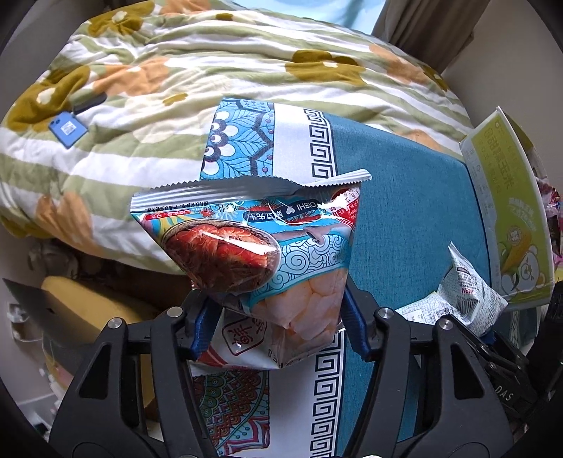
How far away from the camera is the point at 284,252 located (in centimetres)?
7.4

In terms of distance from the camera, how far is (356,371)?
14.4cm

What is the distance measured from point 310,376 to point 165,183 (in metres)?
0.396

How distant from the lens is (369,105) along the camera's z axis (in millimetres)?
496

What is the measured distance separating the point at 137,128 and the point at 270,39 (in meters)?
0.519

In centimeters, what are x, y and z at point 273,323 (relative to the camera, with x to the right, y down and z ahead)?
(-0.3, 4.0, 7.5)

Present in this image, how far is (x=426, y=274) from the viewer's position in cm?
19.0

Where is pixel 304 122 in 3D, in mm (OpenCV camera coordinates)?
(26, -106, 226)

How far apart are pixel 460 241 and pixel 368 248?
16.2cm

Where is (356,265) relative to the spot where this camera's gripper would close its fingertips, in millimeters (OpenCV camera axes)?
(66, 8, 49)

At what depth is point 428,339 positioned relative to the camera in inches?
2.41

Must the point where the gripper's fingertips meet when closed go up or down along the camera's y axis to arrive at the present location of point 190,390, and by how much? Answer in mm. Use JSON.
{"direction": "down", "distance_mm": 19}

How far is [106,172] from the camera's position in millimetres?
355

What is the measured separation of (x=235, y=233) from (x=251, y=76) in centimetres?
56.3

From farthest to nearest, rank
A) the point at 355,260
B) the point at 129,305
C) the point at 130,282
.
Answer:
1. the point at 130,282
2. the point at 129,305
3. the point at 355,260

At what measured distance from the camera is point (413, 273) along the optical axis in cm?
18.7

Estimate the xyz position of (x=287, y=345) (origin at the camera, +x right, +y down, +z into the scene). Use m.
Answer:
(0.002, 0.053, 0.079)

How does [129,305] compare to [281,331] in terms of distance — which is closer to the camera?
[281,331]

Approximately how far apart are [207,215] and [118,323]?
0.061 m

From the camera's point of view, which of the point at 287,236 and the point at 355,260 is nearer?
the point at 287,236

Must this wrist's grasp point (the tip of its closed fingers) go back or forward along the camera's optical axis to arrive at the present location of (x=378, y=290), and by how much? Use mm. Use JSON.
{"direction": "forward", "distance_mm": 44}

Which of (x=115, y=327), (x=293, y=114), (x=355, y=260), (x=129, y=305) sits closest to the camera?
(x=115, y=327)

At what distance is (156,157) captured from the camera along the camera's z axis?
15.35 inches

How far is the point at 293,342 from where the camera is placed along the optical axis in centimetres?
7.9

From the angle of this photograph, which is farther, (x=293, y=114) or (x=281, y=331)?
(x=293, y=114)

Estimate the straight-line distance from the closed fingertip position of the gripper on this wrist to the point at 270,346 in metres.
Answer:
0.050

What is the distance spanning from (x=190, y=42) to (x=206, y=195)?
759mm
